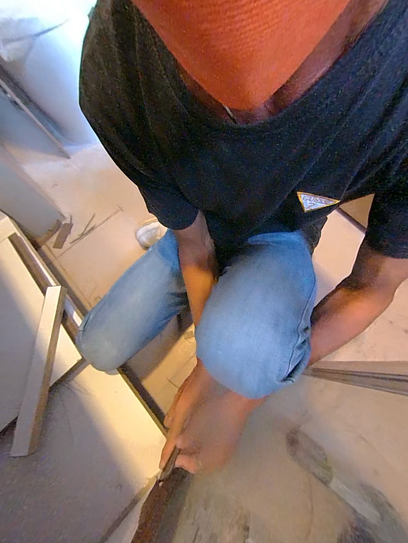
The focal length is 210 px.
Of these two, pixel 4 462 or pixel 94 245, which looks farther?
pixel 94 245

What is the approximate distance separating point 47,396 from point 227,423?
36.6 centimetres

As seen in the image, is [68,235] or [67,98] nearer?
[68,235]

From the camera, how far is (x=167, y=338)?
2.029 ft

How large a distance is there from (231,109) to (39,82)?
47.64 inches

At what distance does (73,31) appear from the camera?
1.074 metres

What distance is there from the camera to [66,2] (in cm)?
103.6

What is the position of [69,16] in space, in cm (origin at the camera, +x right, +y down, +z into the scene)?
(-67.2, -127.2, 105.2)

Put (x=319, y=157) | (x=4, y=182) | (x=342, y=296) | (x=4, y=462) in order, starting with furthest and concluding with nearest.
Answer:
(x=4, y=182), (x=4, y=462), (x=342, y=296), (x=319, y=157)

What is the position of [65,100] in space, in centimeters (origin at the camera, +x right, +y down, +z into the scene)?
(-68.9, -84.9, 104.6)

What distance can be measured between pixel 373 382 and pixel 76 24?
1.826 m

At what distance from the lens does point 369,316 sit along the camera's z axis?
1.008ft

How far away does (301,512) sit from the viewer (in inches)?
18.54

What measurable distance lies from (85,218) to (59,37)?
0.969 m

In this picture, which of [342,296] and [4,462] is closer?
[342,296]

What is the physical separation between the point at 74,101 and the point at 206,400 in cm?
148.1

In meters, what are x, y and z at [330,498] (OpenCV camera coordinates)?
(0.278, 0.501, 0.464)

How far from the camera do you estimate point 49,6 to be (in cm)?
98.1

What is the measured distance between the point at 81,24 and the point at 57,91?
1.413 ft

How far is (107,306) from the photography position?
16.79 inches

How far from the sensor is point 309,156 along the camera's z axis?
0.905 ft

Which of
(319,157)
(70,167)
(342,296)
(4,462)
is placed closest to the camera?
(319,157)

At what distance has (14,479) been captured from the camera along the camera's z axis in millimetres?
358
